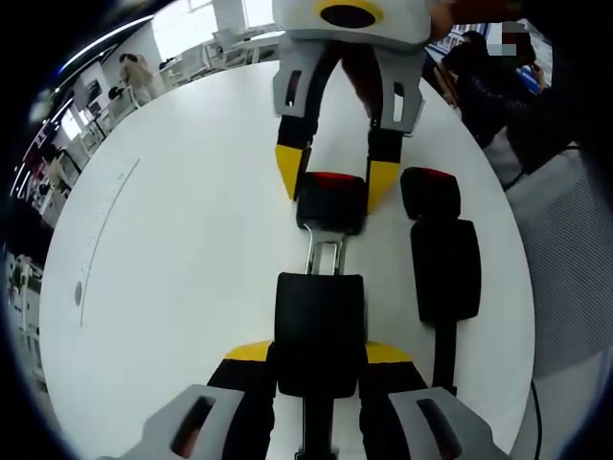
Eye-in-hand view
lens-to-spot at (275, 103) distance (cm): 12
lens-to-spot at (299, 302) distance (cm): 11
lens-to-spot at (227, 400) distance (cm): 5
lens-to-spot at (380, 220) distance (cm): 16
